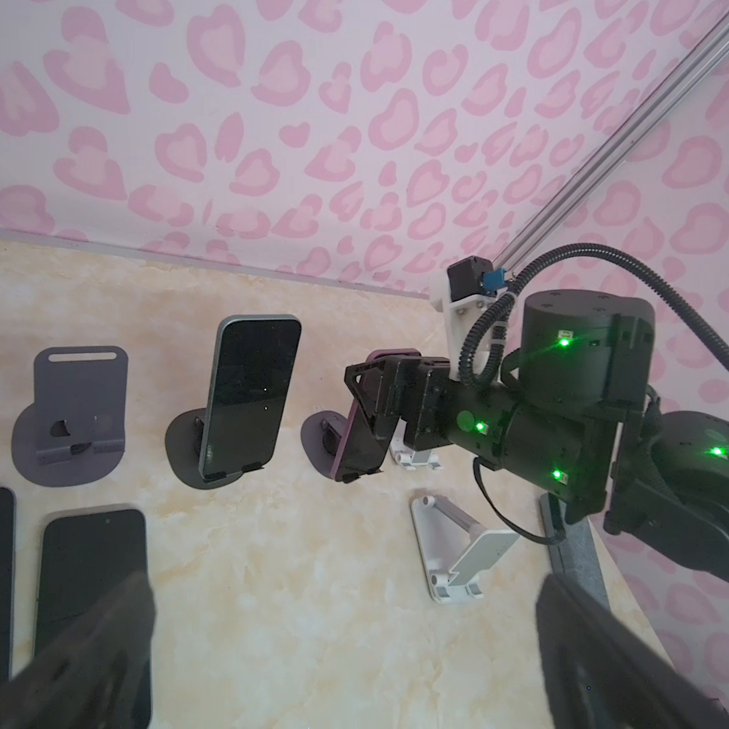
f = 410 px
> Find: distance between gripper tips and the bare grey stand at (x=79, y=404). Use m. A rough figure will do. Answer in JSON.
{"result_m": 0.29}
